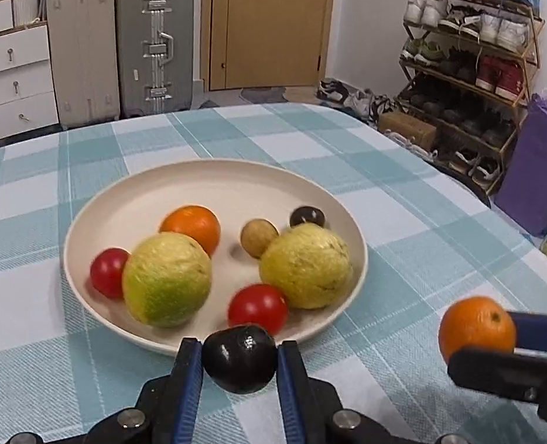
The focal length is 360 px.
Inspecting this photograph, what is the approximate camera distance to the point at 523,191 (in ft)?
4.780

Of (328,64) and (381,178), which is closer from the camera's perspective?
(381,178)

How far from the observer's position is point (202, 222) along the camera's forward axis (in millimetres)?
258

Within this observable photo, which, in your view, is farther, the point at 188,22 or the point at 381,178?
the point at 188,22

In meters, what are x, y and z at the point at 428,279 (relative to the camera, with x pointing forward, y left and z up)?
(0.292, -0.137, -0.048)

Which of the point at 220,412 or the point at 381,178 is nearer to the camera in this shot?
the point at 220,412

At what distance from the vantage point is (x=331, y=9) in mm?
2433

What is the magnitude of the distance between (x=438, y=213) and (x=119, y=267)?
33.9cm

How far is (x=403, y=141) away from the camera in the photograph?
5.861 feet

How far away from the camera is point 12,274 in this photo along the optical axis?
9.53 inches

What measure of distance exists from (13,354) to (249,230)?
199 millimetres

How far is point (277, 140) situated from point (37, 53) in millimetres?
1529

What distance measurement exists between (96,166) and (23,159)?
130 mm

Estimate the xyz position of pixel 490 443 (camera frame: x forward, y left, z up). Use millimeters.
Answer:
(170, -147, -138)

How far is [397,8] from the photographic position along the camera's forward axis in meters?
2.018

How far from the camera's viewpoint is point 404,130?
5.867 feet

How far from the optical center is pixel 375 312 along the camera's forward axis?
0.258m

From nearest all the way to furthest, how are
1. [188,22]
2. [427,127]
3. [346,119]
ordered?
[346,119] < [188,22] < [427,127]

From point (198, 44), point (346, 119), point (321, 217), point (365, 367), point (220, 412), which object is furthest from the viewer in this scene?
point (198, 44)

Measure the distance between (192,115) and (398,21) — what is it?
214.6 centimetres

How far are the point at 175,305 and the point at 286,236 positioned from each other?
0.081m

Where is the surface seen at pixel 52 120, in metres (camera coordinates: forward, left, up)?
(1.533, 1.102, 0.546)

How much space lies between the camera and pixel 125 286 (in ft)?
0.645
